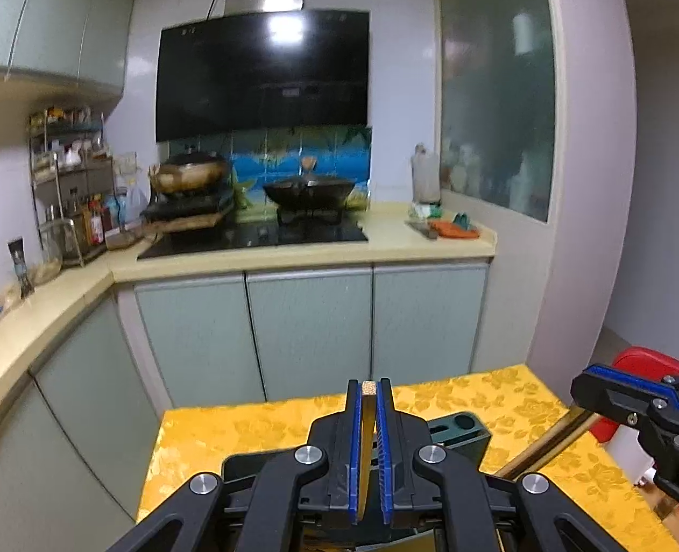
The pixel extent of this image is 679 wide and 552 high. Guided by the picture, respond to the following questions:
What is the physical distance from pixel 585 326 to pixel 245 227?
3.881 ft

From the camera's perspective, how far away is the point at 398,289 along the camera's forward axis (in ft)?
3.220

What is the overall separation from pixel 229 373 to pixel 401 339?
57.5cm

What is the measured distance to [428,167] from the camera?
1.310 metres

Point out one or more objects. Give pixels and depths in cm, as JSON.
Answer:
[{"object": "counter", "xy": [407, 242], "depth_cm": 99.3}, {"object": "dark slotted utensil holder", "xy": [465, 433], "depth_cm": 22.9}, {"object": "light wooden chopstick", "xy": [369, 388], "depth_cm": 11.2}, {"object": "yellow floral tablecloth", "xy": [497, 398], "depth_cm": 48.1}]

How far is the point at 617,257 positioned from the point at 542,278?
0.299 metres

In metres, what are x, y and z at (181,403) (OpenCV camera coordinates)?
(-0.582, 0.443, 1.044)

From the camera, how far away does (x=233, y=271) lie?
90.6cm

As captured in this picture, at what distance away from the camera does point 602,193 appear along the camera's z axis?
0.647 meters

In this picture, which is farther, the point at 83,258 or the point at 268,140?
the point at 268,140

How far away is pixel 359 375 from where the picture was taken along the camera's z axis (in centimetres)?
107.9

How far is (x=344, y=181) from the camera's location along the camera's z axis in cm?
105.7

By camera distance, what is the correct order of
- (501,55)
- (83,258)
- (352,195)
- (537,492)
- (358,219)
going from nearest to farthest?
1. (537,492)
2. (501,55)
3. (83,258)
4. (358,219)
5. (352,195)

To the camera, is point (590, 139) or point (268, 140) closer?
point (590, 139)

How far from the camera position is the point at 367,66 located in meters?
1.117

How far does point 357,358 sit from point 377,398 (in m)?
0.973

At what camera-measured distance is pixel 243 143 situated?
128.6 centimetres

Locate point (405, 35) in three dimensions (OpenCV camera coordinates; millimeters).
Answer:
(266, -1091, 1181)
